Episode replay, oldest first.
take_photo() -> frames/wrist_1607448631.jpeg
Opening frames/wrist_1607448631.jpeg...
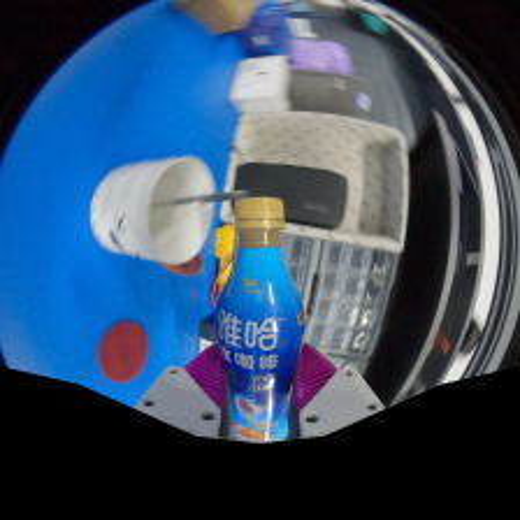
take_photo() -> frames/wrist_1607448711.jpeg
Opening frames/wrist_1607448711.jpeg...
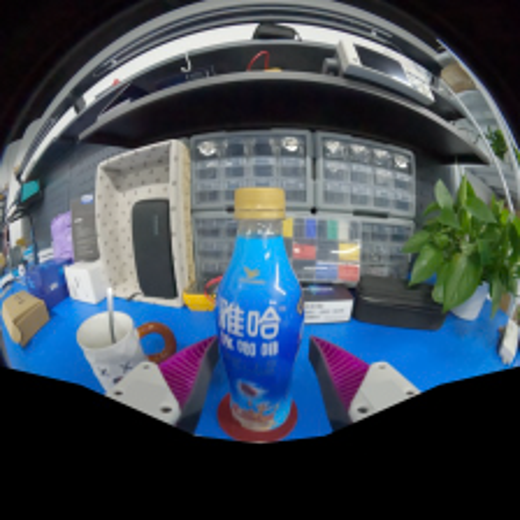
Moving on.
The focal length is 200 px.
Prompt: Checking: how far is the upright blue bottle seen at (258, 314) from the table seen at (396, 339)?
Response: 0.321 m.

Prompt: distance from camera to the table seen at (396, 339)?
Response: 0.282 m.

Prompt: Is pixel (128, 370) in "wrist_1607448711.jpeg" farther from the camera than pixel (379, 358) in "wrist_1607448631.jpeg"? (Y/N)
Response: N.

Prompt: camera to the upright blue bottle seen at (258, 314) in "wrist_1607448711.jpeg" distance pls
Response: 0.108 m.

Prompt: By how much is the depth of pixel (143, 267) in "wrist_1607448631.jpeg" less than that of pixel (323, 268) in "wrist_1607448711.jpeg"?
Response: 0.177 m.

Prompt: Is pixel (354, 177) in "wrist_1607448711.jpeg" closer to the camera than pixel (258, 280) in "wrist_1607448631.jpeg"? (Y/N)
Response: N.

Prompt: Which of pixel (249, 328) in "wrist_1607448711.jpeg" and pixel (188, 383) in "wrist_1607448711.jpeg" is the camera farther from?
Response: Pixel (249, 328) in "wrist_1607448711.jpeg".

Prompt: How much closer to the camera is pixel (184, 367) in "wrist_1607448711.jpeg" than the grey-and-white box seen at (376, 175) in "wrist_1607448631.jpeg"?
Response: 0.267 m.

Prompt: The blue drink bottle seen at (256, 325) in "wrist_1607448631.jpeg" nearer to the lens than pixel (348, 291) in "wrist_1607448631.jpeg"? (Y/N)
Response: Y.

